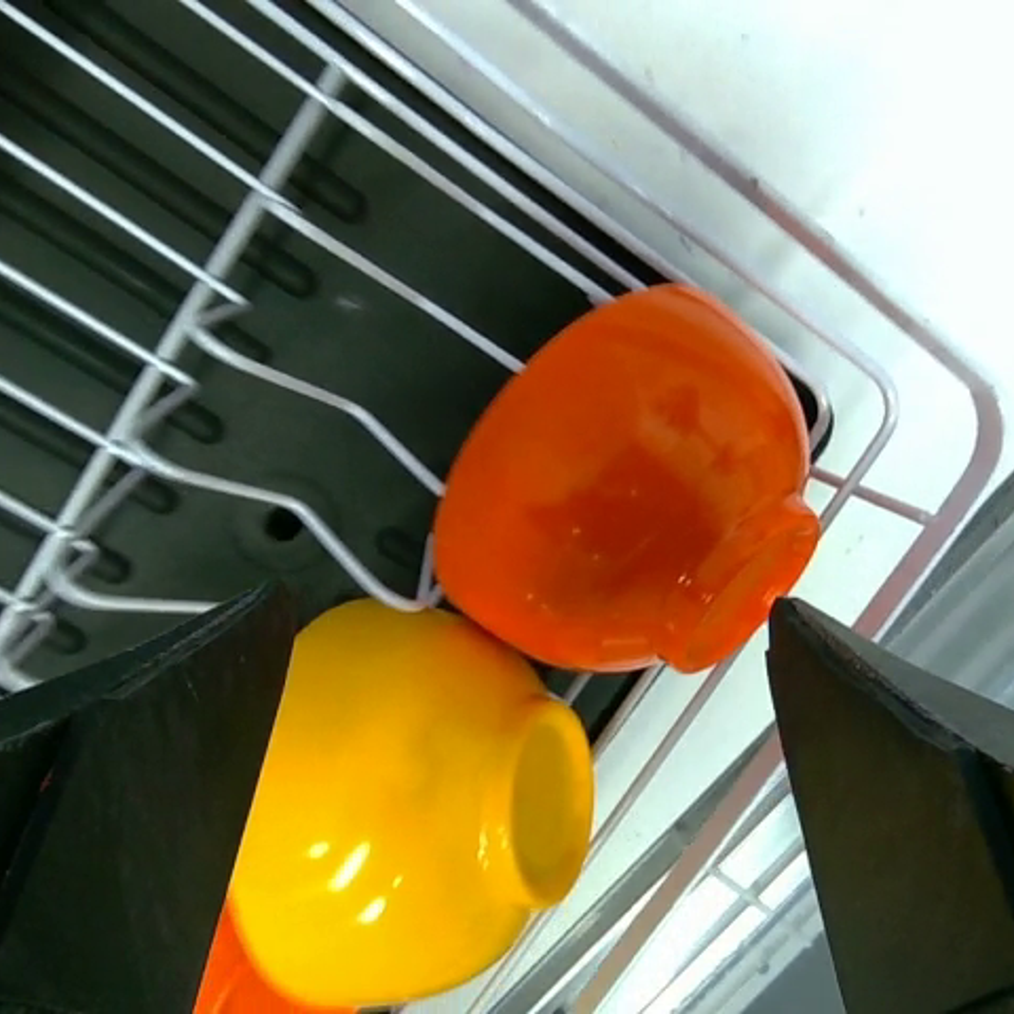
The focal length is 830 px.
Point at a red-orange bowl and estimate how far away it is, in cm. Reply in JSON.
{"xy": [628, 486], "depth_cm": 18.5}
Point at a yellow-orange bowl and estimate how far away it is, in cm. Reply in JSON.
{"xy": [406, 803], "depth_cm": 18.9}
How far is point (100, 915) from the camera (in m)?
0.089
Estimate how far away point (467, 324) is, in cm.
28.8
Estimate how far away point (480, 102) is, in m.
0.295
